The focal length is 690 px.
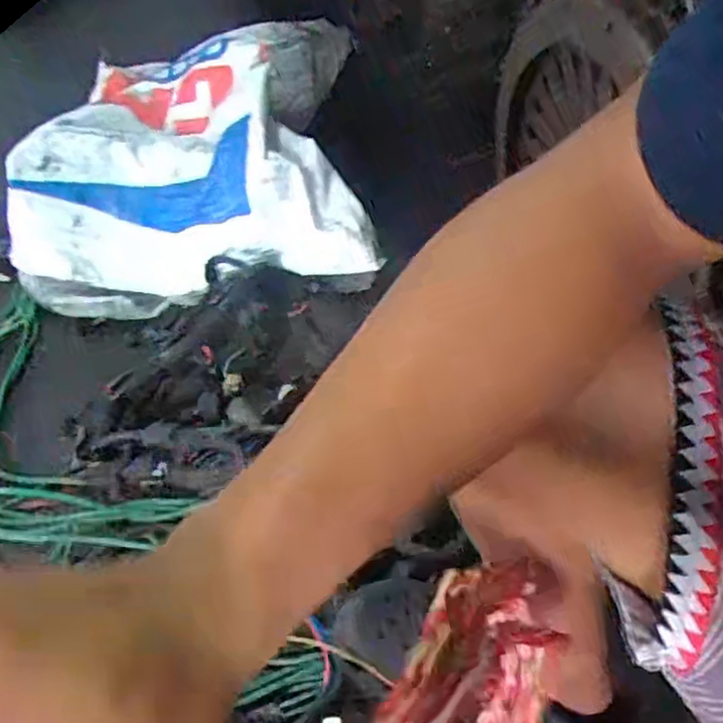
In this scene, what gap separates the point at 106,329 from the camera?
1049 millimetres

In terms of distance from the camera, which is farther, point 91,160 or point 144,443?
point 91,160

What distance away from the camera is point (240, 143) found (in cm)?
105.3

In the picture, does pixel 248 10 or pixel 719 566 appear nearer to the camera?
pixel 719 566

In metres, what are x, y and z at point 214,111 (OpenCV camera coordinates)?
(-0.247, -0.421, 1.168)

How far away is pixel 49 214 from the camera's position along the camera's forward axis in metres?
1.034

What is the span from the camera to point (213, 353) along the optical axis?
933 mm

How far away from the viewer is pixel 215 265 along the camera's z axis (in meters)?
1.030

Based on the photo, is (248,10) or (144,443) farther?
(248,10)

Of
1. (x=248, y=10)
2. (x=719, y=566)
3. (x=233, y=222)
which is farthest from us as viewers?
(x=248, y=10)

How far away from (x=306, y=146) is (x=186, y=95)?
0.396m

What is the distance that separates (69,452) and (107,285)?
31.7cm

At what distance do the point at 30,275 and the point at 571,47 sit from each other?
0.842m

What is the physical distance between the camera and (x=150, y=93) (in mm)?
1326

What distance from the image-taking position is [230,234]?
1.035 m

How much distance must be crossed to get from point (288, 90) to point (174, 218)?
0.286 m

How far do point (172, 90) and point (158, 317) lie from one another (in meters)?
0.521

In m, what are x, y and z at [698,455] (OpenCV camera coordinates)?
(0.144, 0.040, 0.297)

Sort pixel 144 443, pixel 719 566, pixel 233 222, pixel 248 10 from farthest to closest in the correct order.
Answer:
1. pixel 248 10
2. pixel 233 222
3. pixel 144 443
4. pixel 719 566

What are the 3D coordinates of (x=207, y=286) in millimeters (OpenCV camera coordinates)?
(-234, -114, 1057)

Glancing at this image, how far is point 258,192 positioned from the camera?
3.236 feet

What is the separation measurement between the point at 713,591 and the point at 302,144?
883 millimetres

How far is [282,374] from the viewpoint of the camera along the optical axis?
97.2 centimetres
